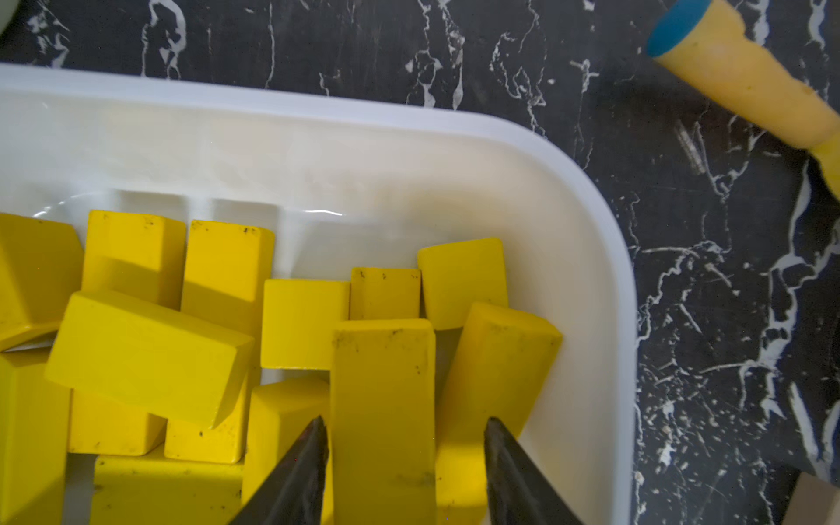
<question>To drag a cursor across this photo from the short yellow block near (383, 365) to the yellow bar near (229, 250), which way would you move the mouse, left or right?</question>
<answer>left</answer>
<question>A curtain drawn sideways across the camera's view hides the yellow bar sooner than the short yellow block near (383, 365). Was it drawn from the right or left?</question>
<answer>left</answer>
